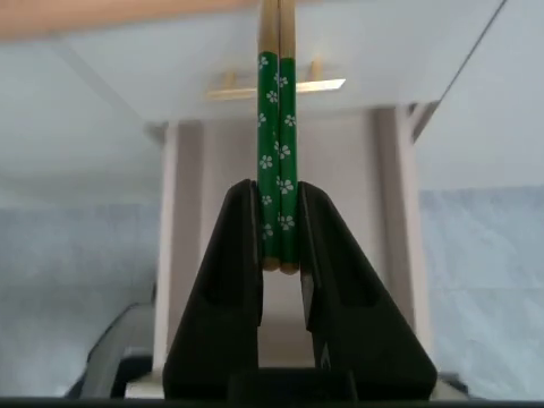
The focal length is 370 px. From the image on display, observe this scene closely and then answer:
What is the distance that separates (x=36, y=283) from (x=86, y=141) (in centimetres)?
80.7

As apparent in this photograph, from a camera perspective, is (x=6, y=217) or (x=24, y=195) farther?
(x=6, y=217)

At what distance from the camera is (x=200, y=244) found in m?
0.645

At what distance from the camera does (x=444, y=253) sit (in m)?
0.995

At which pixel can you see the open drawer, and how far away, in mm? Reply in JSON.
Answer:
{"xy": [211, 194], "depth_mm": 677}

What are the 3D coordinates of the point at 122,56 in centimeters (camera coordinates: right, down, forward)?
(-14.7, -14.6, 35.8)

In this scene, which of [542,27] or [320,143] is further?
[320,143]

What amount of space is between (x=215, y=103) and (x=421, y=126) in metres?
0.307

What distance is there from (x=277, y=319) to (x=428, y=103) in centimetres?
38.8

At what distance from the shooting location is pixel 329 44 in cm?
36.6

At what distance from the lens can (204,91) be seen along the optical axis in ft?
1.414

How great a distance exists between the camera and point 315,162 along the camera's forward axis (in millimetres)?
684

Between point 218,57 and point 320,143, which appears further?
point 320,143

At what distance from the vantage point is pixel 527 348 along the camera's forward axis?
95.7cm

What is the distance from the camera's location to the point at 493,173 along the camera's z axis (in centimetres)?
82.2

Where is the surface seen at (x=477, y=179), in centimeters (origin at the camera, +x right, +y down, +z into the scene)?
(45.4, -5.4, 85.1)

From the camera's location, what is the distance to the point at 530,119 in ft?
1.846

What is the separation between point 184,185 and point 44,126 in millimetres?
211
